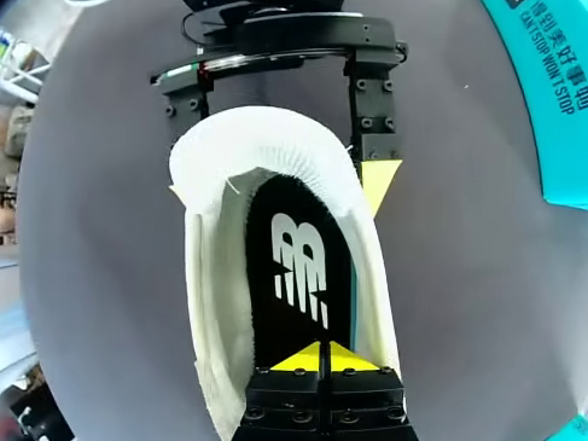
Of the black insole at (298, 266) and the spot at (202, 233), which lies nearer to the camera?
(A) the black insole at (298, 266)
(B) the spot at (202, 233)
(B)
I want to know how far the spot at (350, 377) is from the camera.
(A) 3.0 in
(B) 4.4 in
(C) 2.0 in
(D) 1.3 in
(A)
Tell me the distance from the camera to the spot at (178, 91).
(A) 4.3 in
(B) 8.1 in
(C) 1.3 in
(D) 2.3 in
(A)
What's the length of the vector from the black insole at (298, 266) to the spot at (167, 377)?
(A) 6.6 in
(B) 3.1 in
(A)
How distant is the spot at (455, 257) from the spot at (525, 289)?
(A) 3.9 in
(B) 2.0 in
(A)
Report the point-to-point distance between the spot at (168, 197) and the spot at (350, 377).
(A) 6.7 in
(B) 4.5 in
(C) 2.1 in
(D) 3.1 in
(A)
